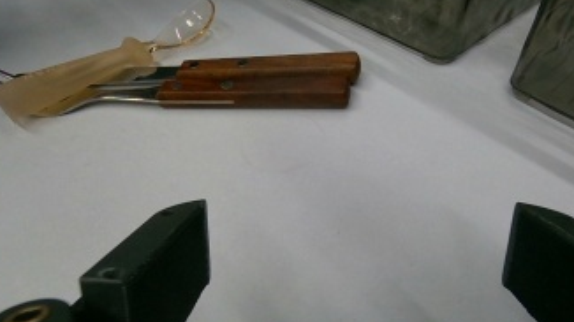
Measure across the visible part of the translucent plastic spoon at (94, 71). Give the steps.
Physical size ≈ 12.7 cm
Edges: (4, 110), (210, 22)
Size in pixels = √((210 - 4)² + (110 - 22)²) = 224 px
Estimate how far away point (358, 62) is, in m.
0.193
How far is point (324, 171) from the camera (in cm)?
16.6
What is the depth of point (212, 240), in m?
0.149
